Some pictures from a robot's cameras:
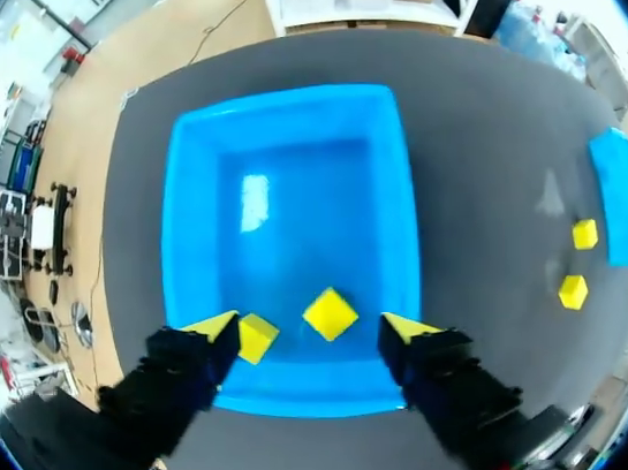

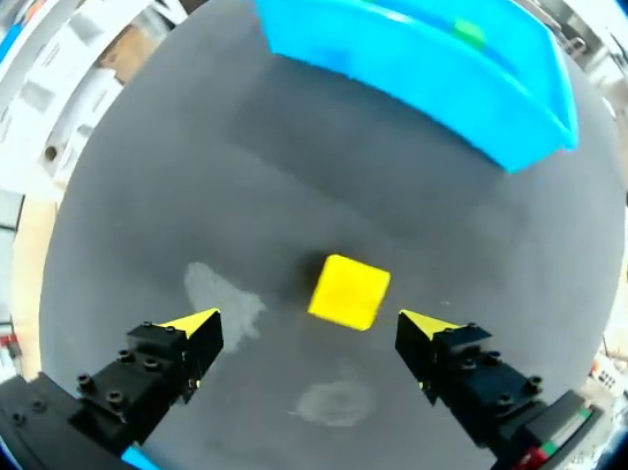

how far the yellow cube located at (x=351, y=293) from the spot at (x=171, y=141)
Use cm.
17.7 cm.
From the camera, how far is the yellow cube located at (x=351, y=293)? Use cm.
11.2 cm.
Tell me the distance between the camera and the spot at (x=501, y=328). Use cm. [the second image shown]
13.1 cm.
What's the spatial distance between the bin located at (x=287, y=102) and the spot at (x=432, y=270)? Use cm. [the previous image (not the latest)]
18.5 cm.
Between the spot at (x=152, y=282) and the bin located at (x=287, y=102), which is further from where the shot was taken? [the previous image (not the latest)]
The spot at (x=152, y=282).
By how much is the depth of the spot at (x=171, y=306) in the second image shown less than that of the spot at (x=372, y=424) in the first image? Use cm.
3.9 cm.
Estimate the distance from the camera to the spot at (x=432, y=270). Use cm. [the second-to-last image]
20.1 cm.
